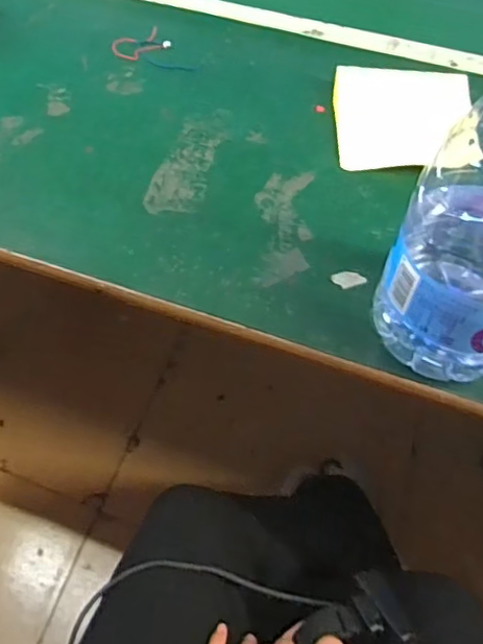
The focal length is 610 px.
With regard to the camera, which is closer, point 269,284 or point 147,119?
point 269,284

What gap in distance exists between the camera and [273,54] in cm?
66.5

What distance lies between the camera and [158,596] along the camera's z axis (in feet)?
2.02

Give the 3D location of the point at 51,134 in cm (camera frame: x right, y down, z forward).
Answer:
(-19.2, -19.0, 58.6)

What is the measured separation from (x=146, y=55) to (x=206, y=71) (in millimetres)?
72

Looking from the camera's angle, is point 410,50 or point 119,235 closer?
point 119,235

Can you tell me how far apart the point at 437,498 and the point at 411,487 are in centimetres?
5.0

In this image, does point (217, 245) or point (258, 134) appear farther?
point (258, 134)

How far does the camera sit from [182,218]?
536 millimetres

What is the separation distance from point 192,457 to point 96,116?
828 millimetres

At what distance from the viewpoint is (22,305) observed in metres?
1.32

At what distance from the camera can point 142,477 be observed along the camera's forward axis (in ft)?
4.01

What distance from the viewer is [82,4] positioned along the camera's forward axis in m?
0.70

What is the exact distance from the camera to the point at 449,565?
4.134 feet

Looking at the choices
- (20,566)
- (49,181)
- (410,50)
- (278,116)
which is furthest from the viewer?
(20,566)

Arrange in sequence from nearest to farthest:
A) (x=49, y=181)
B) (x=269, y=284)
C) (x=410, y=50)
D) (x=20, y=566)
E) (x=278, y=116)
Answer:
(x=269, y=284) → (x=49, y=181) → (x=278, y=116) → (x=410, y=50) → (x=20, y=566)

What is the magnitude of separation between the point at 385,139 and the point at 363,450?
2.875ft

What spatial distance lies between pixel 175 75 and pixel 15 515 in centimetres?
90.2

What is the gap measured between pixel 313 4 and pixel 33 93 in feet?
2.98

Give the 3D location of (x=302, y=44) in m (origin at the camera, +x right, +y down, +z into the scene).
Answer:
(0.071, -0.329, 0.682)

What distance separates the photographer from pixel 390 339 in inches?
18.39

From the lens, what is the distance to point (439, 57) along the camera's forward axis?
0.67 m

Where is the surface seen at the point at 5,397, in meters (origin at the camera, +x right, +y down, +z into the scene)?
(-0.489, 0.146, 1.288)
